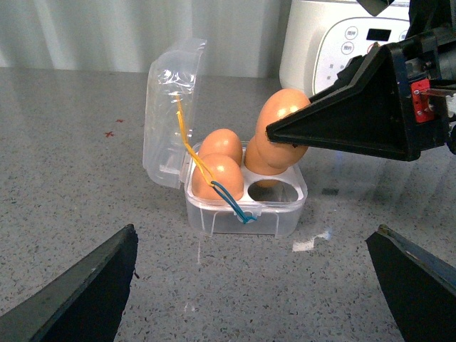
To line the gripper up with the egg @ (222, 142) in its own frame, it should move 13 mm to the left and 32 mm down.
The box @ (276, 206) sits 119 mm from the gripper's fingertips.
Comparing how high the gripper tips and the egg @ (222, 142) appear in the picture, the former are lower.
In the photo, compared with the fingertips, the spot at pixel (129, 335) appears lower.
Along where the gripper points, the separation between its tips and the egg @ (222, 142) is 156 mm.
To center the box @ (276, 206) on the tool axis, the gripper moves 28 mm to the right and 60 mm down.
